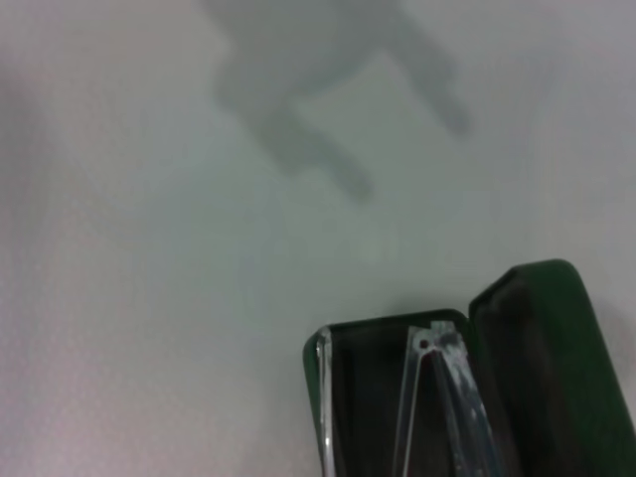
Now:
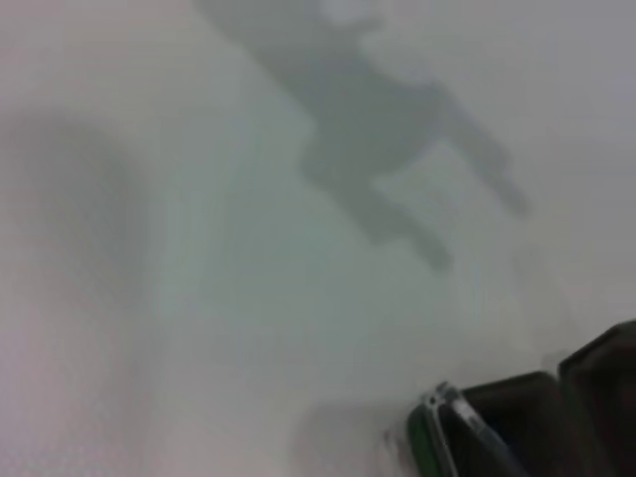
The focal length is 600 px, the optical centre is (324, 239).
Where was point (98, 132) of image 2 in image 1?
[1, 70]
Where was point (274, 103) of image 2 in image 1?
[197, 29]
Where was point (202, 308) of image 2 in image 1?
[97, 255]
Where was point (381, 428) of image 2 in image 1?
[277, 377]
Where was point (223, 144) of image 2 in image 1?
[134, 77]
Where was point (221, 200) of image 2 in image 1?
[127, 140]
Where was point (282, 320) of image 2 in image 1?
[183, 267]
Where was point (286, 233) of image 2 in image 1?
[196, 174]
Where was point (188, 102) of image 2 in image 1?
[100, 31]
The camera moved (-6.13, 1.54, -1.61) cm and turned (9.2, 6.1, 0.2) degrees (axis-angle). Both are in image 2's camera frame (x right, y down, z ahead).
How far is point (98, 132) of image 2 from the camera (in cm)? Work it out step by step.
In image 1: (1, 70)
Lens distortion: small
Without the rotation = (1, 70) rotated by (-9.2, -6.1, -0.2) degrees = (-75, 164)
Parallax in x = -75 - 98 = -173 px
Pixels from centre = -75 - 324 = -399 px
Depth = (focal length * move right - pixels from centre * move ahead) / parallax = (600 * (-6.13) - (-399) * (-1.61)) / (-173) = (-3678 - 642.39) / (-173) = -4320.39 / (-173) = 25.0 cm
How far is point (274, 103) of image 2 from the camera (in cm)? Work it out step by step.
In image 1: (197, 29)
Lens distortion: small
Without the rotation = (197, 29) rotated by (-9.2, -6.1, -0.2) degrees = (135, 129)
Parallax in x = 135 - 274 = -139 px
Pixels from centre = 135 - 324 = -189 px
Depth = (focal length * move right - pixels from centre * move ahead) / parallax = (600 * (-6.13) - (-189) * (-1.61)) / (-139) = (-3678 - 304.29) / (-139) = -3982.29 / (-139) = 28.6 cm
